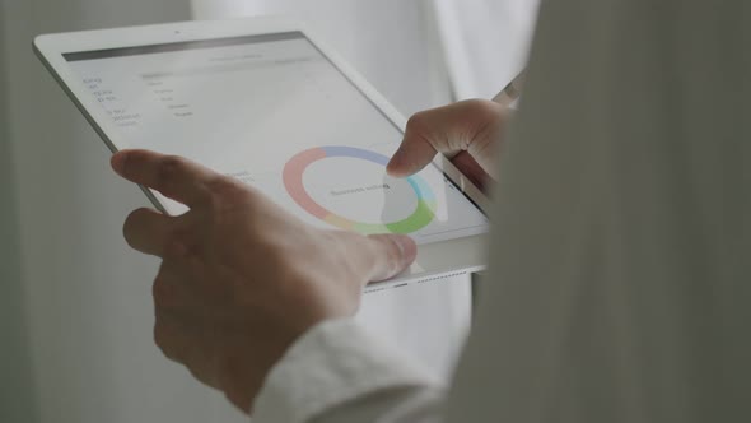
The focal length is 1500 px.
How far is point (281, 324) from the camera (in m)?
0.543
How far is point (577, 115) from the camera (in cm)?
45.3
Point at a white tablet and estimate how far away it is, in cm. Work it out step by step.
Position in the image: (271, 129)
Opposite edges: (38, 37), (485, 228)
Apparent span = √((485 − 38)² + (228 − 37)²) = 486 px
Physical span ≈ 25.0 cm
Distance = focal length × physical span ÷ apparent span = 1500 × 25.0 ÷ 486 = 77.2 cm
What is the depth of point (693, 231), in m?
0.450
